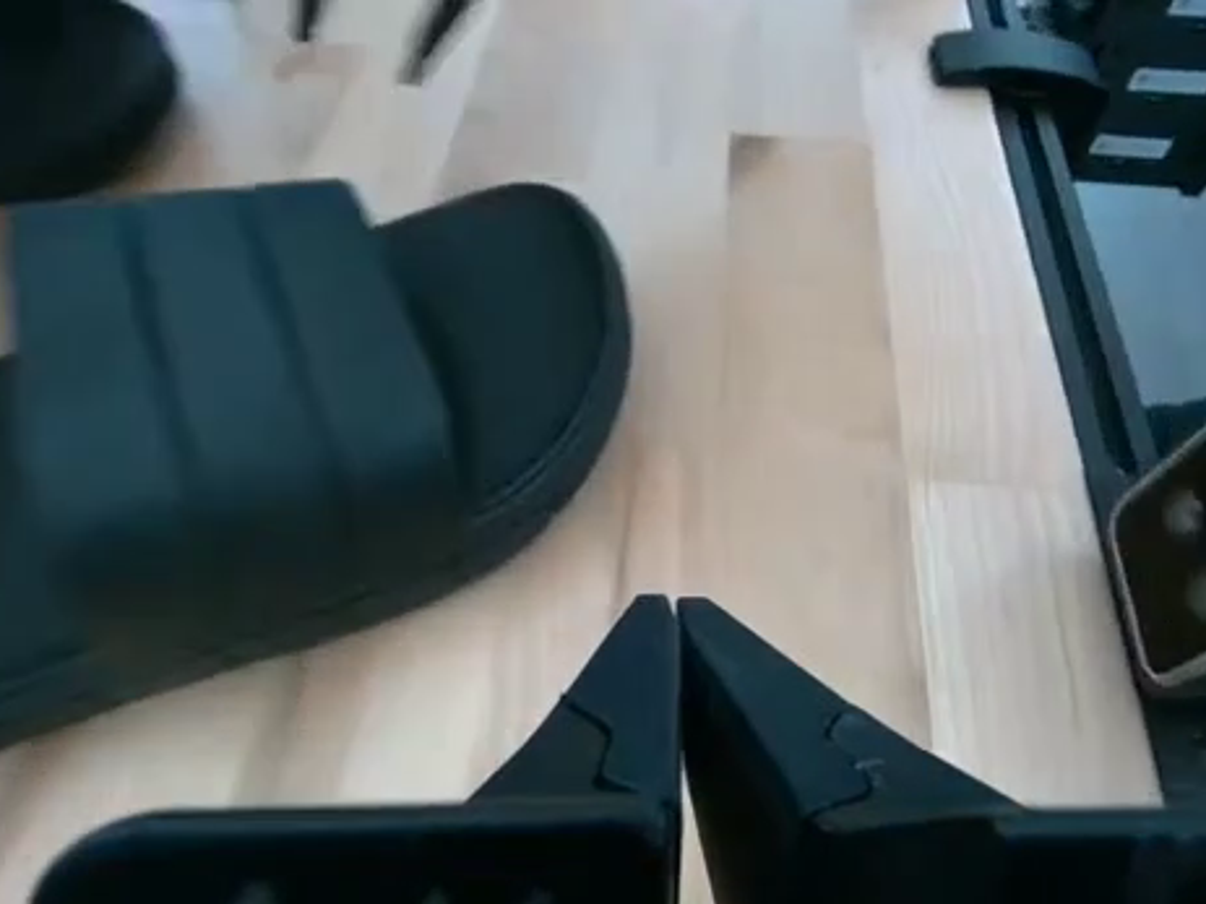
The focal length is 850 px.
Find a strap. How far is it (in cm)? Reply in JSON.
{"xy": [238, 457], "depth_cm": 15.3}
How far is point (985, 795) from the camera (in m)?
0.059
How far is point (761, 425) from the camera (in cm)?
22.0
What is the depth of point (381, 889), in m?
0.035
